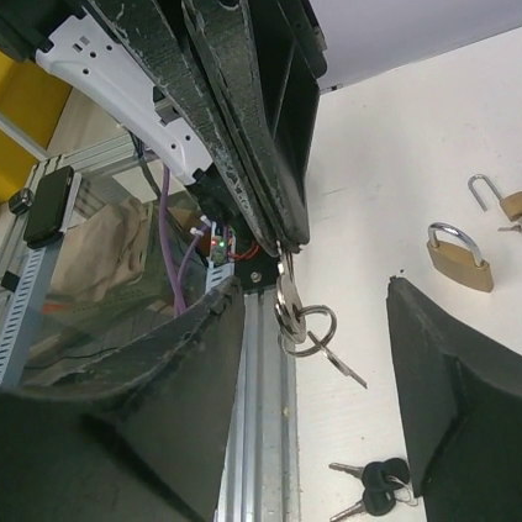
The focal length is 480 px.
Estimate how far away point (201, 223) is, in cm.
71.1
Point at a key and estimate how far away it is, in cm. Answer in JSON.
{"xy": [375, 504], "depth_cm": 41.8}
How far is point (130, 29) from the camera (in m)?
0.146
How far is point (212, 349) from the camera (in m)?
0.098
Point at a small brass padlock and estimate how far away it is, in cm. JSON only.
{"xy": [460, 263], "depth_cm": 47.4}
